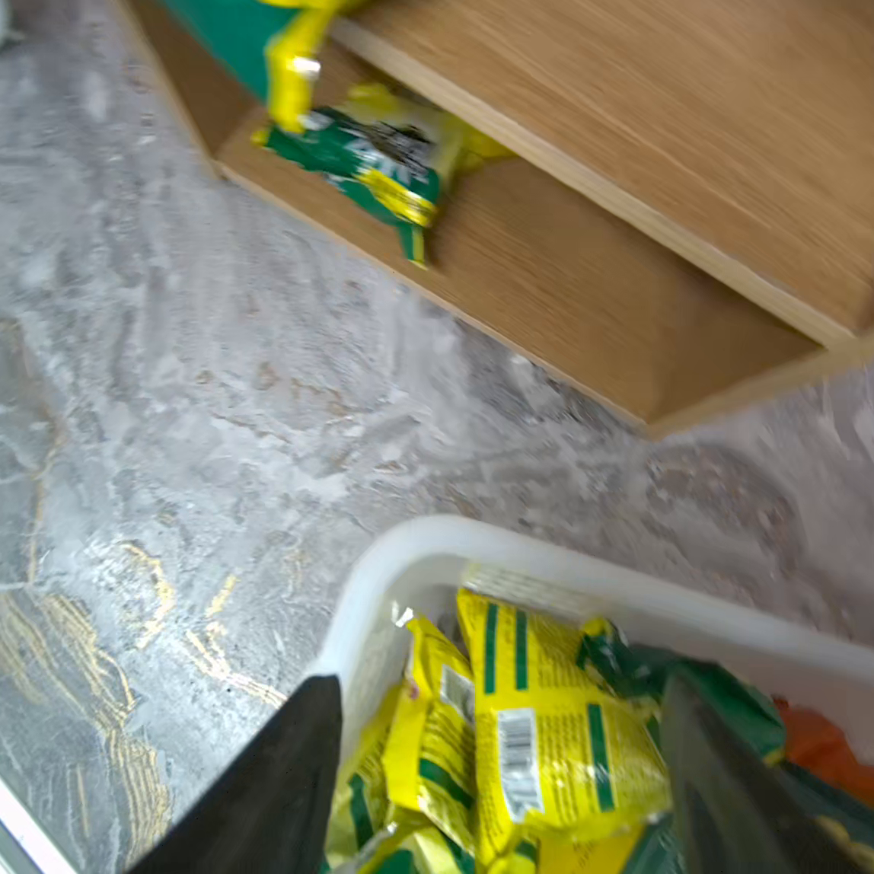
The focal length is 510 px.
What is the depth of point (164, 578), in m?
0.275
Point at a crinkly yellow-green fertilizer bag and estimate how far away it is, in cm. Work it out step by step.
Location: (572, 773)
Opposite edges: (476, 732), (639, 720)
Apparent size = sqrt((639 - 476)^2 + (732 - 720)^2) = 163 px
Actual size: about 6.5 cm
Depth = focal length * actual size / apparent size = 510 * 6.5 / 163 = 20.3 cm
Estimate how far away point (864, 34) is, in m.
0.198
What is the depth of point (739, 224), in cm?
17.4
